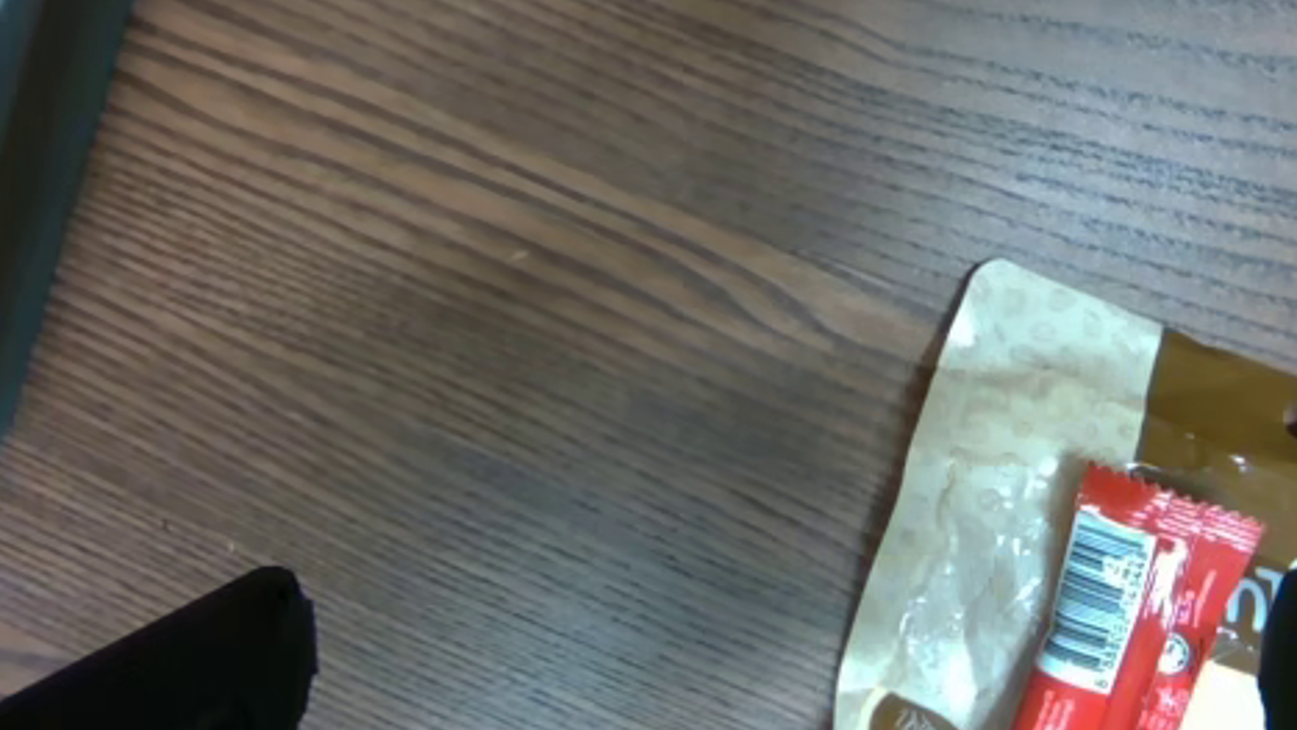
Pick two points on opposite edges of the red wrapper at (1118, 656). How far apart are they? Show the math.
Real span ≈ 2.8 cm
Endpoints: (1047, 633), (1192, 681)
Span in pixels = √((1192 - 1047)² + (681 - 633)²) = 153 px
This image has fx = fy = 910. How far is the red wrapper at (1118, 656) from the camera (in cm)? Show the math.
Distance from the camera = focal length × real span / span in pixels = 910 × 2.8 / 153 = 16.7 cm
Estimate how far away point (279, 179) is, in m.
0.205
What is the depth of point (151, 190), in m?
0.207
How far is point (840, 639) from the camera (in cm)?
21.1
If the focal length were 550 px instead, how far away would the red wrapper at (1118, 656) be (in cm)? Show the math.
Distance from the camera = focal length × real span / span in pixels = 550 × 2.8 / 153 = 10.1 cm
